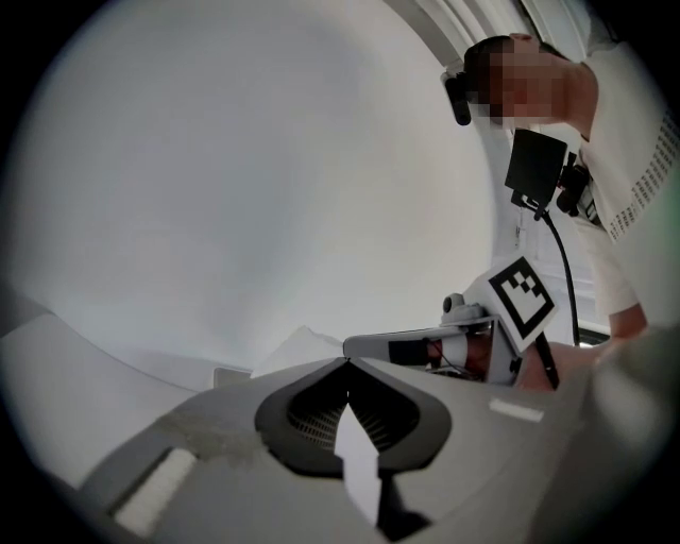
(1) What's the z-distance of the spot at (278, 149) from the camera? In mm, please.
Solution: About 203 mm from the camera.
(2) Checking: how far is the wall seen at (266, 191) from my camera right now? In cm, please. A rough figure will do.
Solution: About 21 cm from the camera.
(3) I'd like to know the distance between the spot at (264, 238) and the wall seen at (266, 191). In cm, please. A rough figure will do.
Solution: About 7 cm, straight-line.
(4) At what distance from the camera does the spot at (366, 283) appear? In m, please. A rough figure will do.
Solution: 0.35 m or so.
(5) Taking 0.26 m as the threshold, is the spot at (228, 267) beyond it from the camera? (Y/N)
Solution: N
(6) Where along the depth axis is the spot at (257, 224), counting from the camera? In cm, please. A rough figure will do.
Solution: Approximately 21 cm.
